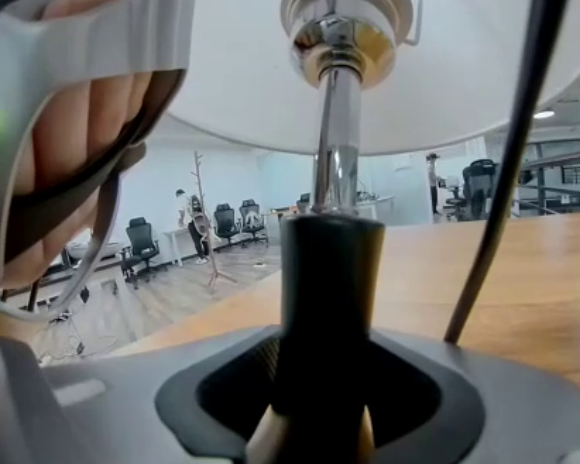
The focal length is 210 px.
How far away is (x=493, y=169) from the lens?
66.30 inches

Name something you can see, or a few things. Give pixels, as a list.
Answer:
- dark stem [329,272]

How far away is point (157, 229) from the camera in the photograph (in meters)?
4.132

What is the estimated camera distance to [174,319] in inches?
76.67

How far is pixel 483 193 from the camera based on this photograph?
1.818m

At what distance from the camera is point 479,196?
184.9 centimetres

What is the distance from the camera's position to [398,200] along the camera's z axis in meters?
3.499
